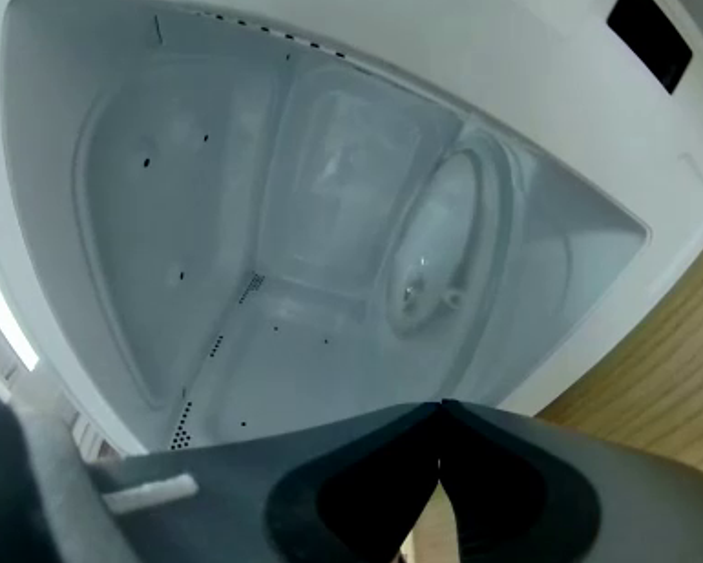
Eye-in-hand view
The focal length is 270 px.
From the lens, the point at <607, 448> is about 1.9in away.
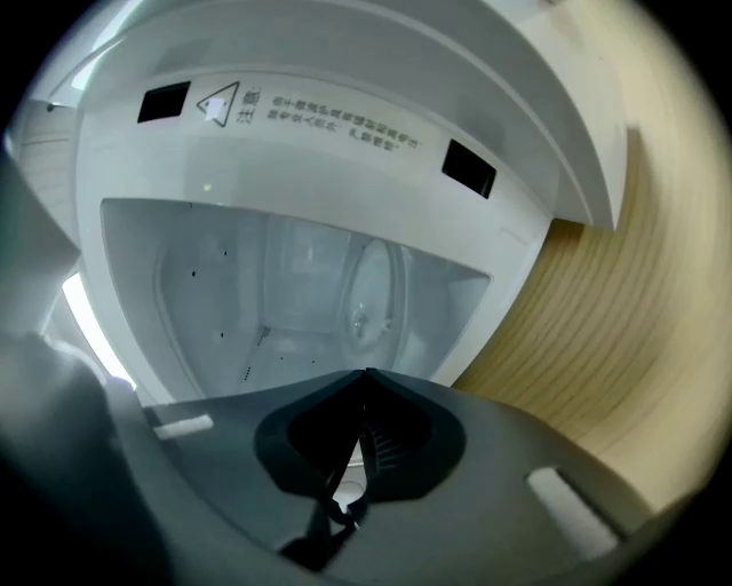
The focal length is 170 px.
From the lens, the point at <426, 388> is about 3.1in away.
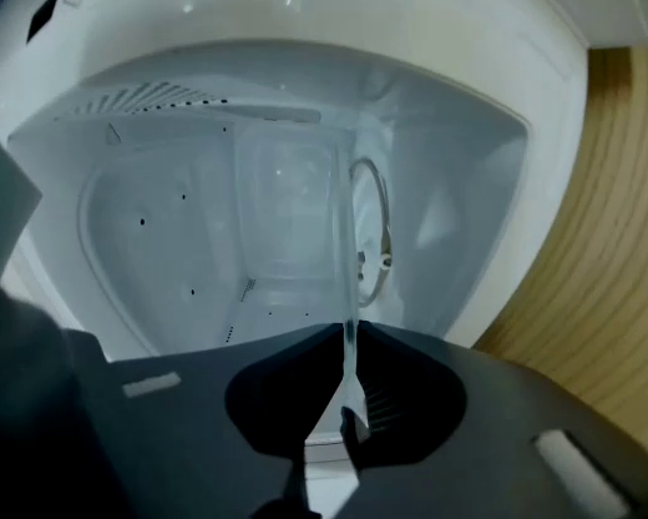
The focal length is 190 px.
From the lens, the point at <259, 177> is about 9.1in away.
